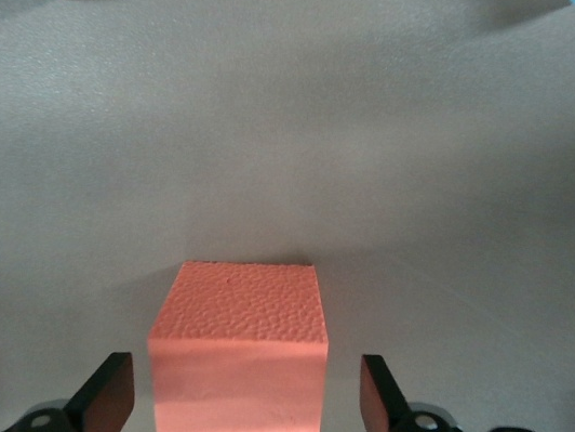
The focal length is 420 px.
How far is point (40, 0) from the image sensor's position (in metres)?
0.154

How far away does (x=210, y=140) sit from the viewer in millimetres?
174

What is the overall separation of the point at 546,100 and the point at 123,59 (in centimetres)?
17.0

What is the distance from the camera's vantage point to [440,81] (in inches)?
6.66

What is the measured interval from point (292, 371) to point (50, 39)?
0.504ft

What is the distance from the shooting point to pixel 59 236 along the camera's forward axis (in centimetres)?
18.6

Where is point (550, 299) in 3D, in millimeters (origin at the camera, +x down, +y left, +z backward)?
(40, -127, -204)

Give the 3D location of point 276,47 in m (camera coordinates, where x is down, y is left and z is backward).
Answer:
(-0.065, 0.005, -0.163)

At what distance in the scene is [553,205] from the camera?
189 mm

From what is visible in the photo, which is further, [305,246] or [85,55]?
[305,246]

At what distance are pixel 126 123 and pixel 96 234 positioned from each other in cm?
5.3

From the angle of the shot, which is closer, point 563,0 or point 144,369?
point 563,0

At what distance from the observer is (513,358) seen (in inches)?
8.48

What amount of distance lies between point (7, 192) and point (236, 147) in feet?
0.338

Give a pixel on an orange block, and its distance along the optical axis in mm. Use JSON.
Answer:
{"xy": [239, 374], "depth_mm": 137}

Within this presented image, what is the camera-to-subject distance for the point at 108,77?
0.539ft

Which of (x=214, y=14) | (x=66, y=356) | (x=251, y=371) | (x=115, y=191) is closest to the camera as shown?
(x=251, y=371)

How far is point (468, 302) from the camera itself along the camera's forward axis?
0.203 metres
